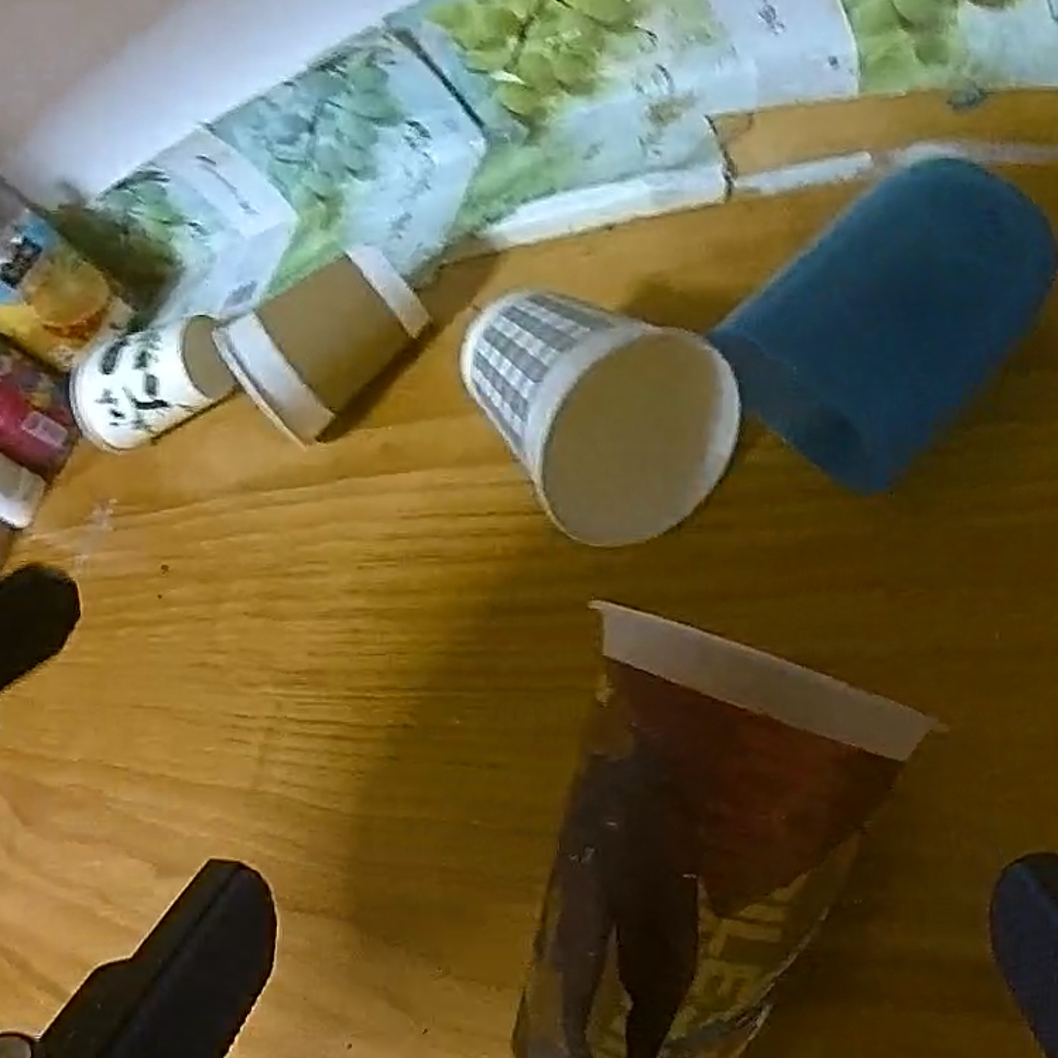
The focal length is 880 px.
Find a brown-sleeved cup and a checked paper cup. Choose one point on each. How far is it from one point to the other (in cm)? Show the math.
Brown-sleeved cup: pixel (328, 338), depth ~ 34.4 cm
Checked paper cup: pixel (603, 408), depth ~ 24.5 cm
Difference in the image plane ~ 13.6 cm
Depth difference = 34.4 - 24.5 = 9.9 cm
Distance = sqrt(difference in the image plane**2 + depth difference**2) = sqrt(13.6**2 + 9.9**2) = 16.8 cm
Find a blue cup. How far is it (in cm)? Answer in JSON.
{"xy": [886, 317], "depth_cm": 21.9}
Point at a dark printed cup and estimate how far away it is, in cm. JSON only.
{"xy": [709, 875], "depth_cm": 17.1}
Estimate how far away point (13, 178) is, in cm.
45.6
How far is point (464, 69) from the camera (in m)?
0.384
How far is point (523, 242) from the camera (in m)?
0.381
